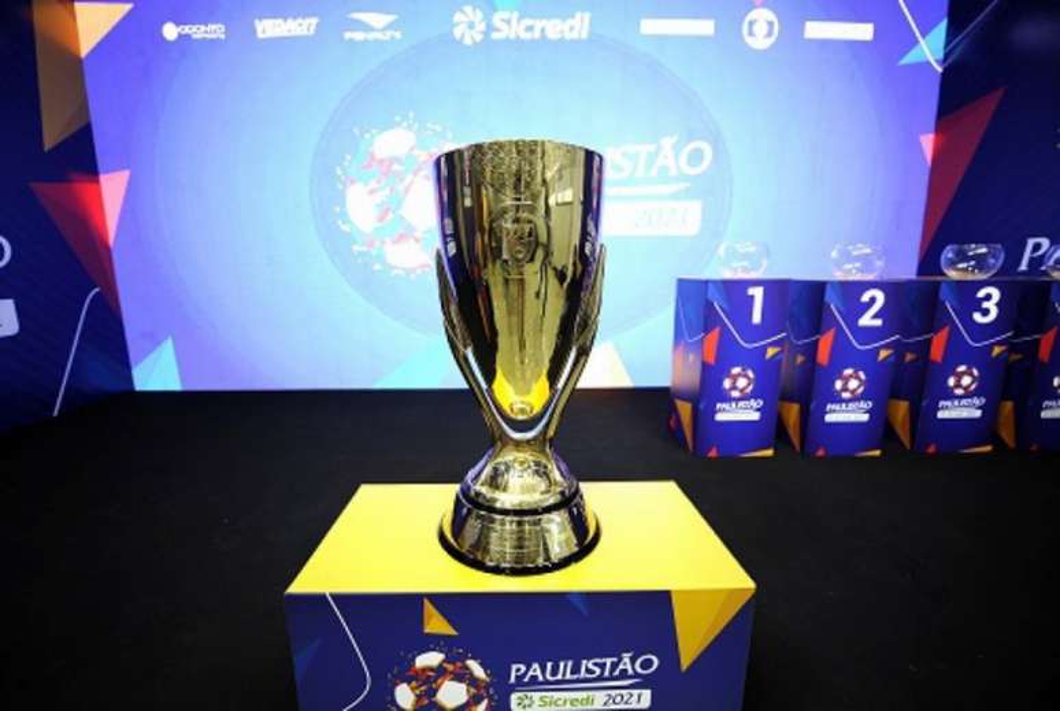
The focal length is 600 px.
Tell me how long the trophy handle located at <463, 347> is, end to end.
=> 25.3 centimeters or so.
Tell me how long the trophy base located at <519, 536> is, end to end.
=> 19.8 centimeters or so.
